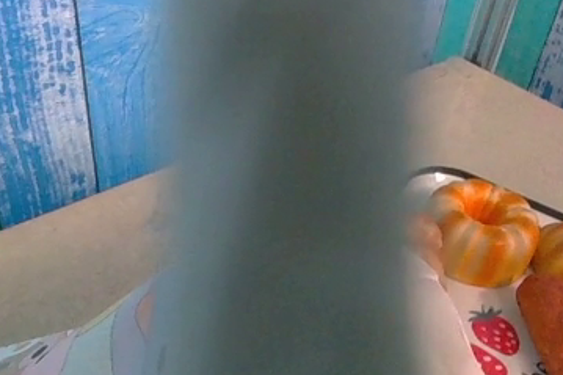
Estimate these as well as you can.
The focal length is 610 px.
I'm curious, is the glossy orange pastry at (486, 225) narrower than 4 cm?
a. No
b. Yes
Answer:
a
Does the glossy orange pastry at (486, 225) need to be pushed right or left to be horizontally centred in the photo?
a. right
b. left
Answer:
b
